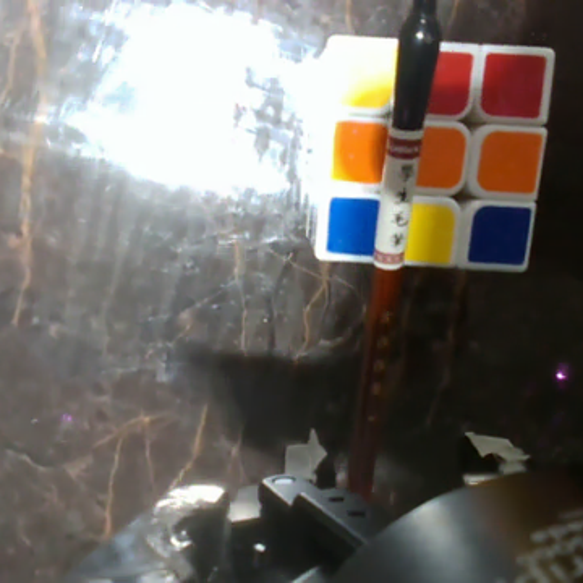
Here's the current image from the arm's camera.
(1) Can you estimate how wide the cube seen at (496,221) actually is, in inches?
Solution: 0.7 in
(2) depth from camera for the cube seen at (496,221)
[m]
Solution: 0.186 m
